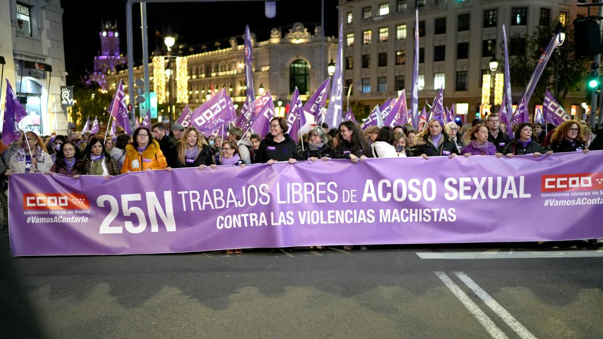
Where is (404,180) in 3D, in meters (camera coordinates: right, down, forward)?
(1.39, 0.15, 6.85)

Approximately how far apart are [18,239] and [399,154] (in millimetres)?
5584

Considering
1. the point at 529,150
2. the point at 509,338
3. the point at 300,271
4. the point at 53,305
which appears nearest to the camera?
the point at 509,338

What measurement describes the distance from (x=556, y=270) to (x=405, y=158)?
2.25 m

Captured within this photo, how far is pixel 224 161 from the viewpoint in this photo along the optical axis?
26.1ft

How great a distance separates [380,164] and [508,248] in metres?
2.13

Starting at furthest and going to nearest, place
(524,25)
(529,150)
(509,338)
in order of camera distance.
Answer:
(524,25)
(529,150)
(509,338)

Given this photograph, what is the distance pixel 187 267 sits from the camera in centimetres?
624

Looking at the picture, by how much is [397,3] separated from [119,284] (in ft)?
196

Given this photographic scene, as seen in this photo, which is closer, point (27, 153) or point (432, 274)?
point (432, 274)

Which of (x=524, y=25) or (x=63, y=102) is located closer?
(x=63, y=102)

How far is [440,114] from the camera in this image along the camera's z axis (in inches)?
566

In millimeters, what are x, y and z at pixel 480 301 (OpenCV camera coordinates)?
(1744, 1285, 4969)

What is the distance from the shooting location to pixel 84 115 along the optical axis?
50406 millimetres

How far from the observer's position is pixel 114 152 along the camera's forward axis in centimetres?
979

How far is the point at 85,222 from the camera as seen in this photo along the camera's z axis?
6789 mm

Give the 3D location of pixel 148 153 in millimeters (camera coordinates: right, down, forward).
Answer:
(-2356, -248, 7863)

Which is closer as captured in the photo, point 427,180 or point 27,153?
point 427,180

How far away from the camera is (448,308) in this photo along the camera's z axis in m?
4.77

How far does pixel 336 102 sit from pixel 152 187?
599 cm

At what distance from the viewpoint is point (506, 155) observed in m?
6.92

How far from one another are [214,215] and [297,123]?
408 centimetres

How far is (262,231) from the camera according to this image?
6805 mm
